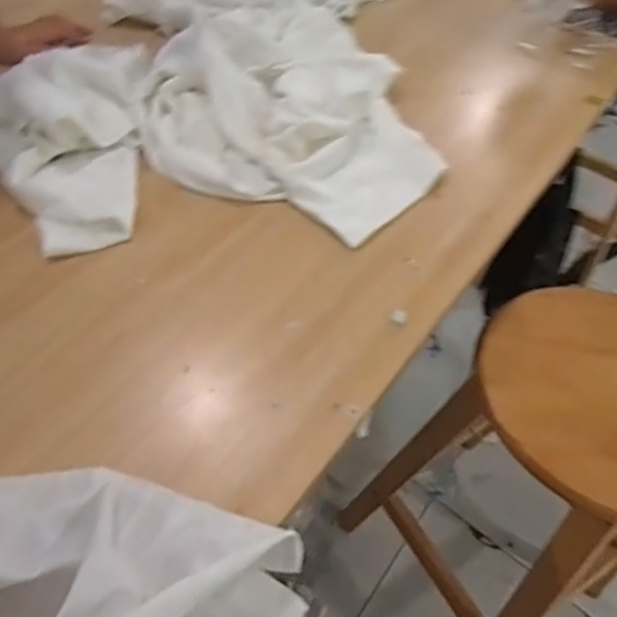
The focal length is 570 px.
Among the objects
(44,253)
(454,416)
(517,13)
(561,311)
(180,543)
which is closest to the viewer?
(180,543)

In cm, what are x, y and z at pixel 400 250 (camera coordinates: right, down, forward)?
(10.4, -7.3, 69.0)

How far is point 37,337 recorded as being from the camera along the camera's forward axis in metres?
0.606

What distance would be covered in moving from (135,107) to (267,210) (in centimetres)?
25.9

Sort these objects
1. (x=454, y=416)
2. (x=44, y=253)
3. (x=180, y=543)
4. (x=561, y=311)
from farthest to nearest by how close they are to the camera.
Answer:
(x=454, y=416), (x=561, y=311), (x=44, y=253), (x=180, y=543)

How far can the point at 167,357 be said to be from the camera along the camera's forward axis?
59.8cm

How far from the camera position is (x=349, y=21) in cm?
98.1

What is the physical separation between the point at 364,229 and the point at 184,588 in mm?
433

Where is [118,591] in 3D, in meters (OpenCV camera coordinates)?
(-0.130, 0.184, 0.407)

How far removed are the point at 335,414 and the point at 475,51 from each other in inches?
31.98

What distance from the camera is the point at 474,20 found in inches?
43.75

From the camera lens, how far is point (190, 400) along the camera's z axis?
1.891ft

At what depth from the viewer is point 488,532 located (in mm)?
1323

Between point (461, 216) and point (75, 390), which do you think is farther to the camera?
point (461, 216)

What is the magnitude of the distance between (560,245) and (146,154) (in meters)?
0.746

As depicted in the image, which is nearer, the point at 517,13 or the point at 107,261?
the point at 107,261

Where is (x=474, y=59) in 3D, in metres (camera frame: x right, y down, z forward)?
(0.305, -0.467, 1.046)

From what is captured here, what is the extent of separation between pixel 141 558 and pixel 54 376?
21.9 cm

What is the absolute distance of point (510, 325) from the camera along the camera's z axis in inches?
28.81

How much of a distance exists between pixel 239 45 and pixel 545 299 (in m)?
0.540

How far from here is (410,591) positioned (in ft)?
4.004

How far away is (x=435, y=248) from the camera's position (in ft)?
2.264

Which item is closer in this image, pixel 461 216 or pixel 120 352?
pixel 120 352
